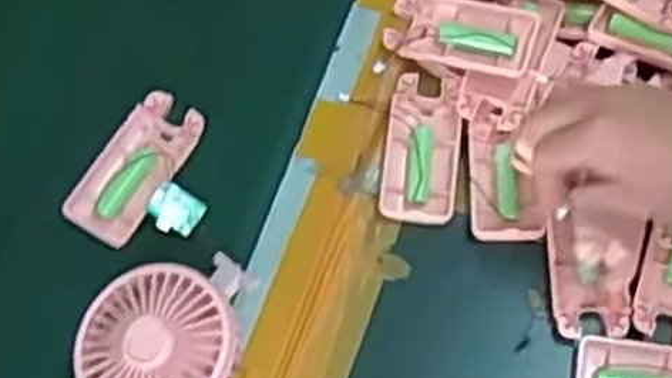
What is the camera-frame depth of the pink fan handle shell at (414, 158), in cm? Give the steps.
Edges: (418, 73), (402, 224)
True span parallel to the image plane ≈ 9.5 cm
Span in pixels = √((418 - 402)² + (224 - 73)²) = 152 px
Focal length ≈ 980 px
Depth = focal length × true span / span in pixels = 980 × 9.5 / 152 = 61.2 cm
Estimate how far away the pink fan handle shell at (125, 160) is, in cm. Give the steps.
Edges: (172, 96), (78, 227)
True span parallel to the image plane ≈ 9.9 cm
Span in pixels = √((172 - 78)² + (227 - 96)²) = 161 px
Depth = focal length × true span / span in pixels = 980 × 9.9 / 161 = 60.3 cm
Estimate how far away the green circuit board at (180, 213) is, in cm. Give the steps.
Edges: (152, 195), (198, 226)
True span parallel to the image plane ≈ 3.2 cm
Span in pixels = √((198 - 152)² + (226 - 195)²) = 55 px
Depth = focal length × true span / span in pixels = 980 × 3.2 / 55 = 57.0 cm
